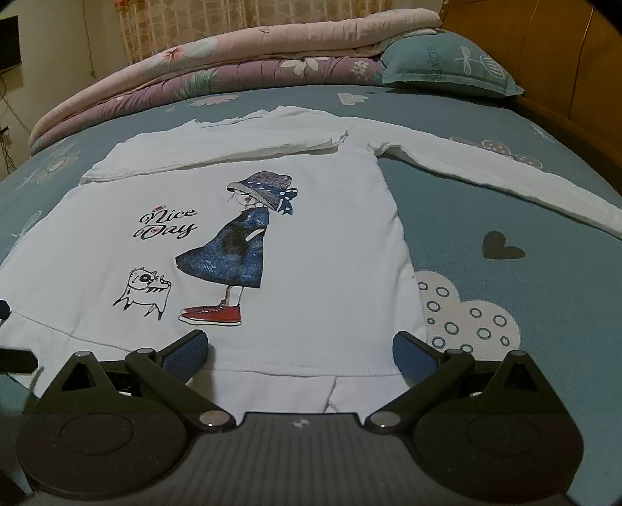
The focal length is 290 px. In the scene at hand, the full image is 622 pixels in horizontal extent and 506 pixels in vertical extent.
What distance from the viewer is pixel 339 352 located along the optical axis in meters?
0.144

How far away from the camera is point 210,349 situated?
0.150 meters

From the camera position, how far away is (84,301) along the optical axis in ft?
0.590

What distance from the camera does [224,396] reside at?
0.130 m

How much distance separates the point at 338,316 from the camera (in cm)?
16.1

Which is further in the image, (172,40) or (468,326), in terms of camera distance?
(172,40)

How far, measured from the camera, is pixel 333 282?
0.590 ft

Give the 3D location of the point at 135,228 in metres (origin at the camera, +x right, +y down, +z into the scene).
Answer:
(-0.158, -0.038, 0.246)

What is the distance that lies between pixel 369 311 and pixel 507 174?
275 millimetres

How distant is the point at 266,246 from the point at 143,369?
0.479ft

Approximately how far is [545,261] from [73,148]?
1044 mm

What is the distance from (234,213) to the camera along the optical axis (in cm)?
24.4

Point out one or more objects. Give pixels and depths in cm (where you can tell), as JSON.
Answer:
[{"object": "wooden headboard", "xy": [544, 43]}, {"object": "white long-sleeved shirt", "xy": [311, 218], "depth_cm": 23.0}, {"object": "teal sheet", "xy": [525, 273], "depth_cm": 17.0}, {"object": "teal pillow", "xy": [443, 66], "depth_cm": 57.6}]

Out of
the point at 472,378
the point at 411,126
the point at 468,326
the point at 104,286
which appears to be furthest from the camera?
the point at 411,126

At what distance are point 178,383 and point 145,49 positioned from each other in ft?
9.624

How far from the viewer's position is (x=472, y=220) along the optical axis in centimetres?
21.8

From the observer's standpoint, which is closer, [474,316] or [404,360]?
[404,360]

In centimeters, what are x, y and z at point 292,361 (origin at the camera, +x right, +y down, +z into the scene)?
(-0.3, 4.8, 14.2)
